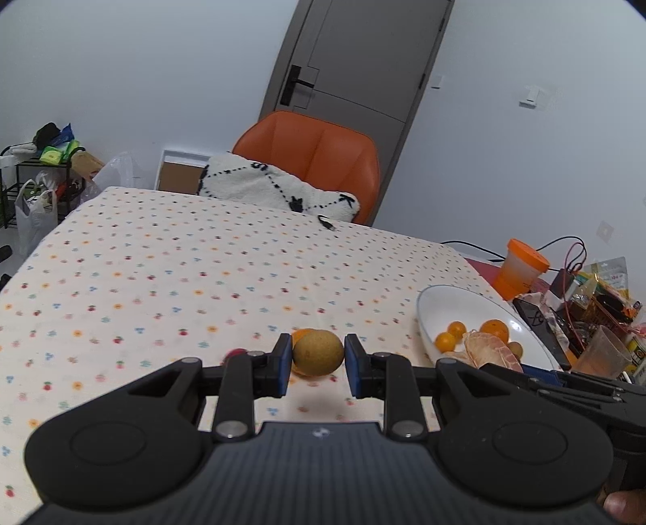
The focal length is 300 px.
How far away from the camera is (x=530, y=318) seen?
0.429 metres

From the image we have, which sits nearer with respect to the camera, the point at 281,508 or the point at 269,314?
the point at 281,508

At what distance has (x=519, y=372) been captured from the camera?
0.166m

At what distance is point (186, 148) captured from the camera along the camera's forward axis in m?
1.455

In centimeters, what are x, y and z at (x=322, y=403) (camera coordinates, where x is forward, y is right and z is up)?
(21.4, 0.1, -10.2)

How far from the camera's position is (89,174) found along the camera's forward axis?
1188 mm

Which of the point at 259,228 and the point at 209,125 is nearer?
the point at 259,228

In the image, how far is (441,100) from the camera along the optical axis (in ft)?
4.587

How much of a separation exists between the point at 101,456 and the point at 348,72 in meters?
1.808

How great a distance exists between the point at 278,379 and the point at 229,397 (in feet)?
0.091

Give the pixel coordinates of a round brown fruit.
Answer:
(318, 351)

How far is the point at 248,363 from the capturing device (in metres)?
0.096

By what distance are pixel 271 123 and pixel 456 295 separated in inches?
31.85

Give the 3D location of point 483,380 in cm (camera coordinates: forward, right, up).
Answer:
(8.1, 5.2, -3.5)

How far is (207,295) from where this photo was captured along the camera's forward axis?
0.276 metres

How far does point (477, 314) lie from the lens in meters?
0.366

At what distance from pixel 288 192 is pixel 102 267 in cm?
65.0

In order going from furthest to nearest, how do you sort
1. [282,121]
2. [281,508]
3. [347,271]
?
[282,121]
[347,271]
[281,508]
